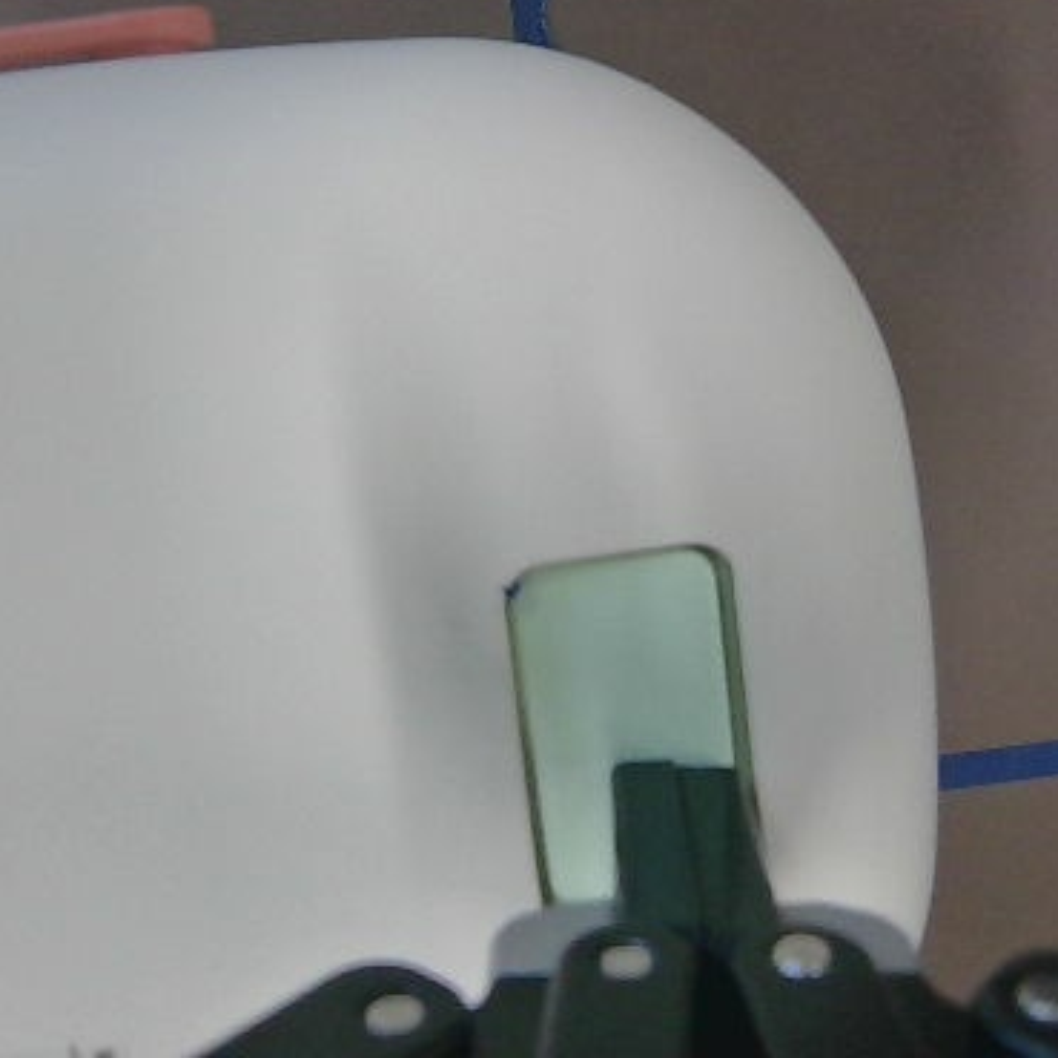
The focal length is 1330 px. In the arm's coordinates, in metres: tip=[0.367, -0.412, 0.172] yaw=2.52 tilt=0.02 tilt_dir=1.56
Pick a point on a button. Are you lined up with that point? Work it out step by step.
Button: pixel (623, 669)
Spot straight below the gripper: (616, 520)
Error right in the picture ≈ -0.006 m
Error up in the picture ≈ 0.026 m (as if seen from straight overhead; perspective puts the point's pixel below the landing spot)
Picture right, in the arm's axes = (cos(yaw), sin(yaw)) = (cos(2.52), sin(2.52)) = (-0.813, 0.582)
Picture up, in the arm's axes = (-sin(yaw), cos(yaw)) = (-0.582, -0.813)
Move = error right × picture right + error up × picture up = -0.006 × (-0.813, 0.582) + 0.026 × (-0.582, -0.813) = (-0.010, -0.025) m
New position = tip + move = (0.367, -0.412) + (-0.010, -0.025) = (0.357, -0.437) m
Length of the move = √((-0.010)² + (-0.025)²) = 0.027 m
Lined up (within 0.02 m)? 0.027 ≥ 0.02, so no
